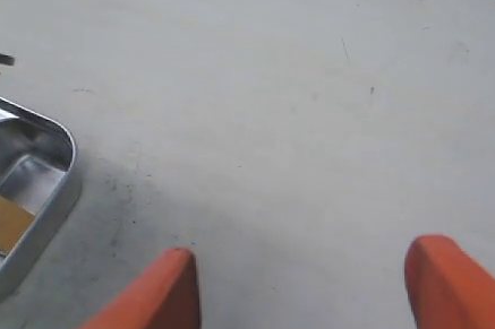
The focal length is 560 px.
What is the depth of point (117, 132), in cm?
50.1
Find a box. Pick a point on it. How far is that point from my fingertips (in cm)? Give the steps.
Where the fingertips would meet: at (312, 291), depth: about 12.0 cm
Box: at (52, 198), depth: about 40.1 cm
Ahead = object depth - fingertip depth = 40.1 - 12.0 = 28.1 cm
Right of the fingertips: about -18.1 cm
Down from the fingertips: about 1.2 cm
Total distance = sqrt(ahead^2 + right^2 + down^2) = sqrt(28.1^2 + (-18.1)^2 + 1.2^2) = 33.4 cm
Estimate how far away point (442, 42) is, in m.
0.597
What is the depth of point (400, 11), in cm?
61.5
